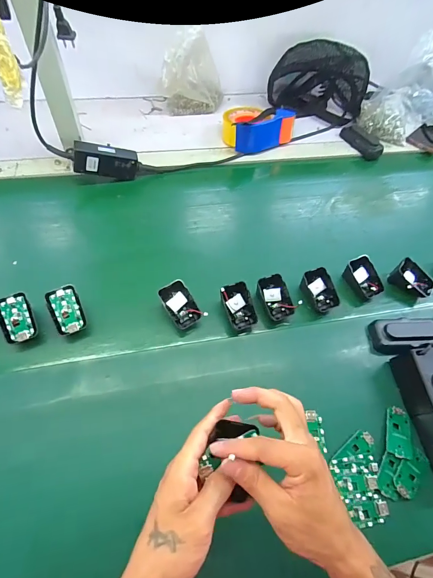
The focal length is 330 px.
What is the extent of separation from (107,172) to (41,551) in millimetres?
593

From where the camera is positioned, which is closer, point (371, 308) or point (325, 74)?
point (371, 308)

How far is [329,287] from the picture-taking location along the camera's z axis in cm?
53.6

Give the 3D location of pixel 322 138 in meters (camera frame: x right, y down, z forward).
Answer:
(0.261, -0.370, 0.804)

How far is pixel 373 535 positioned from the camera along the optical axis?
1.262 ft

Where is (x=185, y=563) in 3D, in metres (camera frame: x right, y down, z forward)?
(-0.023, 0.202, 0.242)

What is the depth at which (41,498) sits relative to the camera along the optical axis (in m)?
0.415

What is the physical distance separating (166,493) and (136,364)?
0.645 ft

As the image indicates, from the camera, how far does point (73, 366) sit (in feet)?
1.478

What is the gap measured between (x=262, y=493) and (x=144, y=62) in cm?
92.7

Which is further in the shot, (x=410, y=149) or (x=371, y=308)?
(x=410, y=149)

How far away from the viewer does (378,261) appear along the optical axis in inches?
24.71

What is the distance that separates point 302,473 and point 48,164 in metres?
0.709

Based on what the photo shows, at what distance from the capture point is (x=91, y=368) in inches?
17.49

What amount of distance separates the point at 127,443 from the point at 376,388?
37.4 centimetres

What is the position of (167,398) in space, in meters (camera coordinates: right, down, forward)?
(-0.078, 0.172, 0.517)

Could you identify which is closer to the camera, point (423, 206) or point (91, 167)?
point (91, 167)

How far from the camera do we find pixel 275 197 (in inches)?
27.54

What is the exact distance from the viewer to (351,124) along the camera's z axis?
2.755 ft

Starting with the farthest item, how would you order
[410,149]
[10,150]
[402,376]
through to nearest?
[410,149] → [10,150] → [402,376]

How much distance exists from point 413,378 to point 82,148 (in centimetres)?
65.4

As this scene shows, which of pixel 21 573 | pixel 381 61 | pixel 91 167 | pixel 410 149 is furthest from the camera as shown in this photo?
pixel 381 61

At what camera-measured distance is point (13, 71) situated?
0.664 feet
